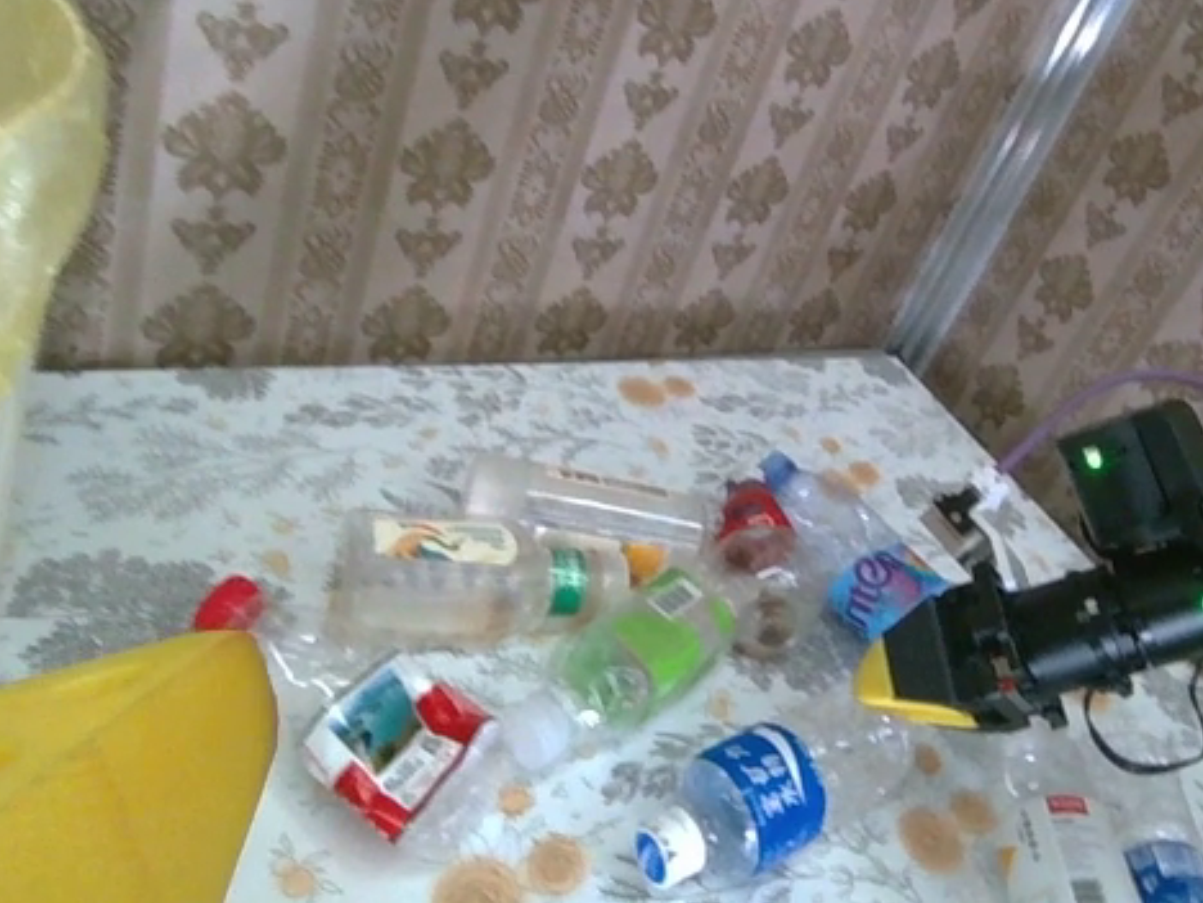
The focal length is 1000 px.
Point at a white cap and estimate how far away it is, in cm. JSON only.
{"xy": [669, 845], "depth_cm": 47.7}
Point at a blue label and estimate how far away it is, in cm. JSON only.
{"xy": [767, 760], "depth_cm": 49.6}
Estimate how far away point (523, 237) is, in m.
0.768
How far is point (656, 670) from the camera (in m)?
0.531
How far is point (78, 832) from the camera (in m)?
0.070
